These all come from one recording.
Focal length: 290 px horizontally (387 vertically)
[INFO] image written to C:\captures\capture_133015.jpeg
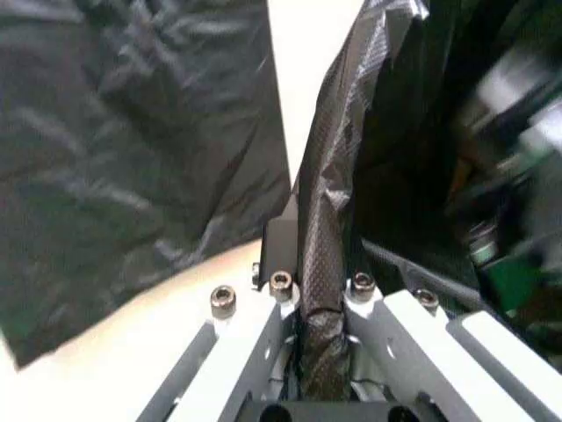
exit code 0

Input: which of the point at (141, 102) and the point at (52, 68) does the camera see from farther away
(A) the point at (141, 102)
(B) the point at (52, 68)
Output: A
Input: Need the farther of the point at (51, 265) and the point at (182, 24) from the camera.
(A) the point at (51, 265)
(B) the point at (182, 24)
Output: B
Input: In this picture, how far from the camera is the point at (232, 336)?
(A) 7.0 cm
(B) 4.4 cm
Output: A
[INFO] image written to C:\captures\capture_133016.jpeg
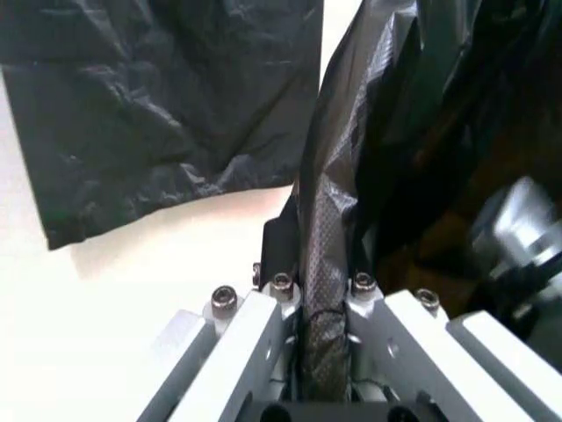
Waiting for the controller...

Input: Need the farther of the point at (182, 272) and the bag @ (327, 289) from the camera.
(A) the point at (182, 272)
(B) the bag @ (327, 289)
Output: A
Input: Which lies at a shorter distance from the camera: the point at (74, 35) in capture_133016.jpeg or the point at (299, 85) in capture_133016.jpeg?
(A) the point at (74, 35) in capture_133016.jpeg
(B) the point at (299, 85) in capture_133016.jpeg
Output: A
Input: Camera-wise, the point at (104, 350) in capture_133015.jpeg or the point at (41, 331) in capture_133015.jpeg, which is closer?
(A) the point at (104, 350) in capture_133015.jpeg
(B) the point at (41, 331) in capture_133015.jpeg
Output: B
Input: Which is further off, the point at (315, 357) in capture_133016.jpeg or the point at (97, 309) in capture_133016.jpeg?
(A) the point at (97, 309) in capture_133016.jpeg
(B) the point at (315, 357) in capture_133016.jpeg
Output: A
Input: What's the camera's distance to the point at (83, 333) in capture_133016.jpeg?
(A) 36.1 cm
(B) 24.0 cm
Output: A
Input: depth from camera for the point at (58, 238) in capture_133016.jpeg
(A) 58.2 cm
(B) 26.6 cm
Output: B
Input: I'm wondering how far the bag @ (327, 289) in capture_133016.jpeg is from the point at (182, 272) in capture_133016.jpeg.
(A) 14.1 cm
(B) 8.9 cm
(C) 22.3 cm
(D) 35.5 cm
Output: D
